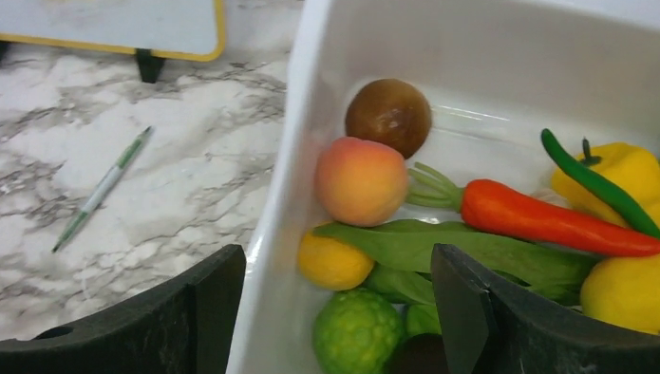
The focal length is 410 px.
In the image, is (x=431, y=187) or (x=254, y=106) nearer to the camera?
(x=431, y=187)

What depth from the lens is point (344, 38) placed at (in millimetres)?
296

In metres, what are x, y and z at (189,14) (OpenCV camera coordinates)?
(-0.117, -0.144, 0.355)

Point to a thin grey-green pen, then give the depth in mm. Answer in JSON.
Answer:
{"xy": [103, 189], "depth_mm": 379}

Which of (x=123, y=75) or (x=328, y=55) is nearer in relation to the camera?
(x=328, y=55)

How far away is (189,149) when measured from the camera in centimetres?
38.9

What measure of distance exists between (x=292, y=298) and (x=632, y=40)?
0.301m

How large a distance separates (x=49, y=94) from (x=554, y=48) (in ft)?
1.433

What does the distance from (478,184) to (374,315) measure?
132 millimetres

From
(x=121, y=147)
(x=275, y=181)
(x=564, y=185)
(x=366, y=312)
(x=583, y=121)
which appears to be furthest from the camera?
(x=121, y=147)

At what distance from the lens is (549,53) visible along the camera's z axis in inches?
11.40

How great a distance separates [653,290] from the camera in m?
0.268

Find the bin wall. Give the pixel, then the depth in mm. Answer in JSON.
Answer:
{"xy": [445, 28], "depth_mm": 292}

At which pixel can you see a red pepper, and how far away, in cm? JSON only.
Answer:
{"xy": [550, 219], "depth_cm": 29.9}

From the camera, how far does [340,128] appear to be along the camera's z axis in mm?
380

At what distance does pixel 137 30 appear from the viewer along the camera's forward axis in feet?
1.204

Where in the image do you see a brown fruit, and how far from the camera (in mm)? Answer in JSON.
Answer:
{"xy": [388, 115], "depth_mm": 352}

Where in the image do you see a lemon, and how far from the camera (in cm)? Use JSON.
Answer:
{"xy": [331, 260], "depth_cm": 30.7}

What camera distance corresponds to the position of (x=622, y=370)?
45 mm

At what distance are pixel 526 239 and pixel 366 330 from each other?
0.146 metres

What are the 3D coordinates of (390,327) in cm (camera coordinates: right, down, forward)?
(4.5, 10.3, 29.8)

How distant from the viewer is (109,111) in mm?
398

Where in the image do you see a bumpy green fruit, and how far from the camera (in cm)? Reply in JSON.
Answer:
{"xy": [358, 334], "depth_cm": 28.9}
